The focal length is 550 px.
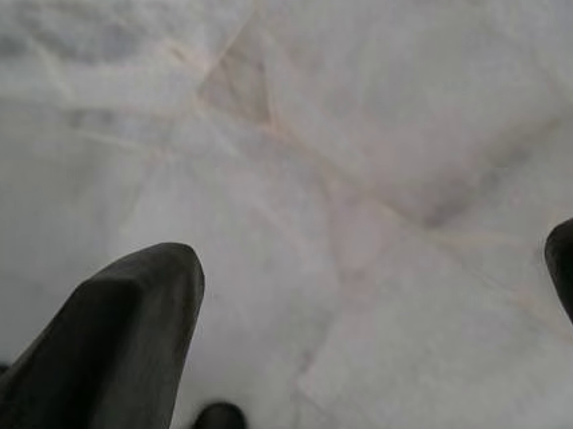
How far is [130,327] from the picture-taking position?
0.068m

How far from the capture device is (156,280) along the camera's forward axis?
0.080 metres

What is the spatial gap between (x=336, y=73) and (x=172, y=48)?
20.7cm

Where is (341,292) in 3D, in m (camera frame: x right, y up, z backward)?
(0.066, -0.093, -0.647)

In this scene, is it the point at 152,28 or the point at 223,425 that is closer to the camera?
the point at 223,425

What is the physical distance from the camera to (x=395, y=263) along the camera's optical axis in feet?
2.145

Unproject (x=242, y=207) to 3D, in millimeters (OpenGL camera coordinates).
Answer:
(-53, 9, -660)

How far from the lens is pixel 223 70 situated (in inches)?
27.02

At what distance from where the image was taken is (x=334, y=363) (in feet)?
2.087

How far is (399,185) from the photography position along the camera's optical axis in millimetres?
668

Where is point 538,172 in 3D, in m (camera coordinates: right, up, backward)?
(0.314, 0.053, -0.676)

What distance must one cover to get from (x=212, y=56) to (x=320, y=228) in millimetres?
254

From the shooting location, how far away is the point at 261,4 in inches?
27.55

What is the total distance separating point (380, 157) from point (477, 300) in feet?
0.683

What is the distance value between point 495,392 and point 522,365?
45 mm

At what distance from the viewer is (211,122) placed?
2.214ft

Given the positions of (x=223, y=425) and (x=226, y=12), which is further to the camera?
(x=226, y=12)

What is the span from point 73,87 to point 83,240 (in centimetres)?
19.2

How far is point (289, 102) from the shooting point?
681mm

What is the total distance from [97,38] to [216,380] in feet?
1.464
